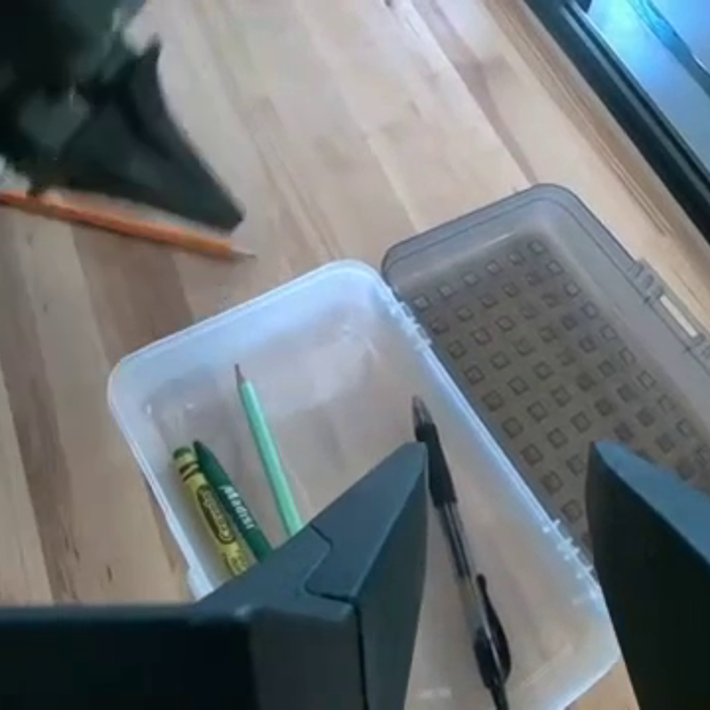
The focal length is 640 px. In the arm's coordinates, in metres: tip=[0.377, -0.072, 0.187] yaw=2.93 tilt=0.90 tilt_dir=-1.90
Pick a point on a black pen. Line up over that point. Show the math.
Black pen: pixel (460, 553)
Spot straight below the gripper: (406, 627)
Error right in the picture ≈ 0.022 m
Error up in the picture ≈ 0.030 m
Picture right, in the arm's axes = (cos(yaw), sin(yaw)) = (cos(2.93), sin(2.93)) = (-0.978, 0.210)
Picture up, in the arm's axes = (-sin(yaw), cos(yaw)) = (-0.210, -0.978)
Move = error right × picture right + error up × picture up = 0.022 × (-0.978, 0.210) + 0.030 × (-0.210, -0.978) = (-0.028, -0.025) m
New position = tip + move = (0.377, -0.072) + (-0.028, -0.025) = (0.349, -0.097) m
Distance to move = √((-0.028)² + (-0.025)²) = 0.038 m
Lined up already (within 0.02 m)? 0.038 ≥ 0.02, so no
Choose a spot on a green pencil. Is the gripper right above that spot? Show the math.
Green pencil: pixel (273, 480)
Spot straight below the gripper: (406, 627)
Error right in the picture ≈ -0.064 m
Error up in the picture ≈ 0.059 m
Picture right, in the arm's axes = (cos(yaw), sin(yaw)) = (cos(2.93), sin(2.93)) = (-0.978, 0.210)
Picture up, in the arm's axes = (-sin(yaw), cos(yaw)) = (-0.210, -0.978)
Move = error right × picture right + error up × picture up = -0.064 × (-0.978, 0.210) + 0.059 × (-0.210, -0.978) = (0.050, -0.071) m
New position = tip + move = (0.377, -0.072) + (0.050, -0.071) = (0.427, -0.143) m
Distance to move = √(0.050² + (-0.071)²) = 0.087 m
Lined up (within 0.02 m)? 0.087 ≥ 0.02, so no
